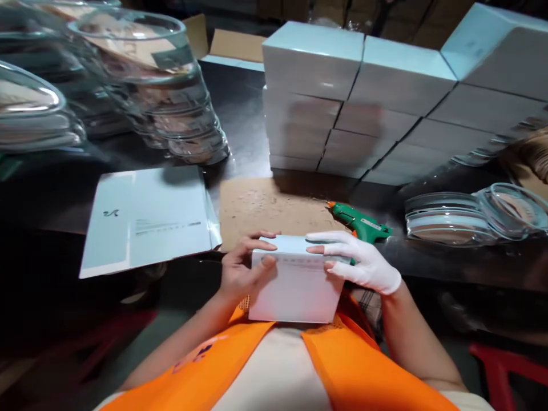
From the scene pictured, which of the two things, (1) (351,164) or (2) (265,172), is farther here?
(2) (265,172)

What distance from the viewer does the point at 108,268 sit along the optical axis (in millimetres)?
371

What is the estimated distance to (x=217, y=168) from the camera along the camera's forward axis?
55.8 centimetres

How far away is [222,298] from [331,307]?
16.5cm

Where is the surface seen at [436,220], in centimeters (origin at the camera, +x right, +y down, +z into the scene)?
(35.9, 4.4, 34.7)

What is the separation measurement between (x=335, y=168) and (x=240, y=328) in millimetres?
483

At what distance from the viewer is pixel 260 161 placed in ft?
1.84

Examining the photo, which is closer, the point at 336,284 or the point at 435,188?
the point at 336,284

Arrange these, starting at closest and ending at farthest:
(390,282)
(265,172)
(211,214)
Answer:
(390,282) < (211,214) < (265,172)

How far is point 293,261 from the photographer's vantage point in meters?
0.25

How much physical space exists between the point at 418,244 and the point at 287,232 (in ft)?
1.09

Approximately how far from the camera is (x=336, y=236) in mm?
256

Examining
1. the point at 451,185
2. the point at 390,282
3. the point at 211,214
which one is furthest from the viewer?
the point at 451,185

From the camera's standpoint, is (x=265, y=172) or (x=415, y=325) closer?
(x=415, y=325)

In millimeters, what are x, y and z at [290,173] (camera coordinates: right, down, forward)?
(50, -124, 526)

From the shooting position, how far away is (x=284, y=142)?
41.5 centimetres

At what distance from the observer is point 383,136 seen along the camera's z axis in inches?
12.76

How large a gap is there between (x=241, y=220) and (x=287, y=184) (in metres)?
0.18

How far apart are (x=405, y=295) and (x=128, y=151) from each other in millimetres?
818

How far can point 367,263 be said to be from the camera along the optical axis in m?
0.23

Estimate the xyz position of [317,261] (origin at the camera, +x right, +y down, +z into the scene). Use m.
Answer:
(0.060, 0.103, 0.245)

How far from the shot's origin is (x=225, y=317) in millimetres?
277

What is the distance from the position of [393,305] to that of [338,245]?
153 millimetres
